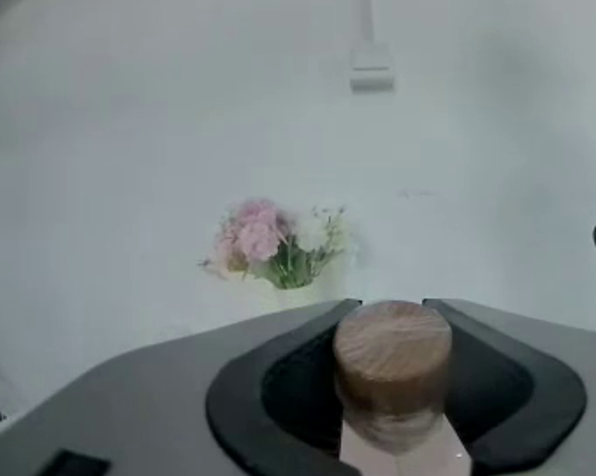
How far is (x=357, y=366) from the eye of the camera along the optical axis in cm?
8.2

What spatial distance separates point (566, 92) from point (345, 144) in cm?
56.4

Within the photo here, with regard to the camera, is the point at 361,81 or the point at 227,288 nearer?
the point at 361,81

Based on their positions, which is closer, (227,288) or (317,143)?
(317,143)

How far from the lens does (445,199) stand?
1.488 ft

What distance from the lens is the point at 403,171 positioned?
46.8 centimetres

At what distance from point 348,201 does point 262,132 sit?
225 mm

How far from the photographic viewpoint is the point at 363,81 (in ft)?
1.446

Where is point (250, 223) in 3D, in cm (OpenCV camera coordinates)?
(-5.7, -1.6, 33.5)

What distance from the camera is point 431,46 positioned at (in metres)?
0.416

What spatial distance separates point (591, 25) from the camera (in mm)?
268

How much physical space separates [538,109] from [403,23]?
37.8 cm

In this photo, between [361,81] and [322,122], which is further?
[322,122]

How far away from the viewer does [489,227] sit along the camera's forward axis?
0.437m

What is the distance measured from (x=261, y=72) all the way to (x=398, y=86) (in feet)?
0.981

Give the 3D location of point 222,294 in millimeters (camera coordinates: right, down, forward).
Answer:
(-156, 117, 586)

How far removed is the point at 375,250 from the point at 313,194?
16.0 centimetres

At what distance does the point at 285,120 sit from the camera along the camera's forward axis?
514mm

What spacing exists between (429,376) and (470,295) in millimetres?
489

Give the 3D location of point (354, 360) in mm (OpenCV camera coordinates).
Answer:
(15, 39, 83)

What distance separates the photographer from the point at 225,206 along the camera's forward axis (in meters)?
0.564
